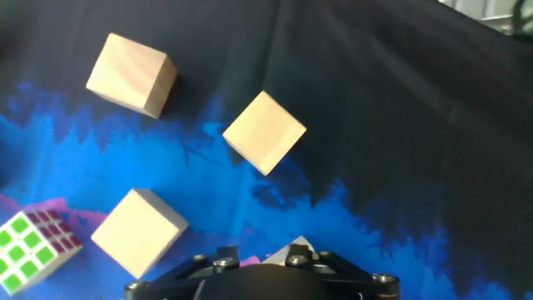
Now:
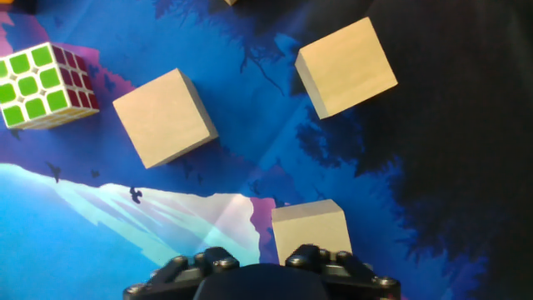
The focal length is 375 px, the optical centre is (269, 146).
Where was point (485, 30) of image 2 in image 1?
[358, 57]
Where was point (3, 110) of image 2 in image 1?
[2, 281]
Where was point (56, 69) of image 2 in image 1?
[35, 231]
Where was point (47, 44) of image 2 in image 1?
[21, 213]
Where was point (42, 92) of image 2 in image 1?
[30, 253]
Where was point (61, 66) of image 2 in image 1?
[38, 226]
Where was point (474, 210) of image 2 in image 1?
[415, 195]
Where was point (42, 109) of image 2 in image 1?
[34, 267]
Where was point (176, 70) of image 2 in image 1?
[132, 190]
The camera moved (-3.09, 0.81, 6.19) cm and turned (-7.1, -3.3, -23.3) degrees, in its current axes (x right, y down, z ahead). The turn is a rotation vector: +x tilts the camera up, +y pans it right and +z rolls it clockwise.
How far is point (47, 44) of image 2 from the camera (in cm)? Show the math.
Match in image 1: (21, 213)
Lens distortion: small
Corrected for the turn = (21, 213) rotated by (7.1, 3.3, 23.3) degrees = (53, 70)
Parallax in y = 70 - 44 = 26 px
Pixels from centre = 70 - 146 = -76 px
Depth = (focal length * move down - pixels from centre * move ahead) / parallax = (375 * 0.81 - (-76) * 6.19) / 26 = (303.75 - (-470.44)) / 26 = 774.19 / 26 = 29.8 cm
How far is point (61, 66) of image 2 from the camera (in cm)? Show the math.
Match in image 1: (38, 226)
Lens distortion: small
Corrected for the turn = (38, 226) rotated by (7.1, 3.3, 23.3) degrees = (64, 88)
Parallax in y = 88 - 66 = 22 px
Pixels from centre = 88 - 146 = -58 px
Depth = (focal length * move down - pixels from centre * move ahead) / parallax = (375 * 0.81 - (-58) * 6.19) / 22 = (303.75 - (-359.02)) / 22 = 662.77 / 22 = 30.1 cm
